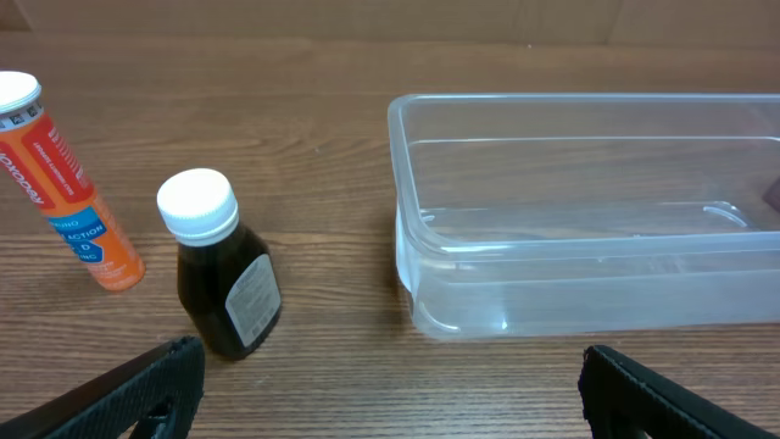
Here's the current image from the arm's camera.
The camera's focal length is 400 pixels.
1. Which way in the image would the dark bottle at column 228, row 290 need to slide to cover the orange bottle at column 39, row 162, right or left?
left
2. If a scanner read the photo column by column starting from the right, which would it reach first: the orange bottle at column 39, row 162 or the white cap at column 196, row 199?
the white cap
3. If a printer prints this photo starting from its top edge, which of the dark bottle at column 228, row 290 or the white cap at column 196, row 199 gets printed first?
the white cap
4. If paint floods the photo upward from the bottom, does the dark bottle at column 228, row 290 stay clear of it longer than the orange bottle at column 39, row 162?
no
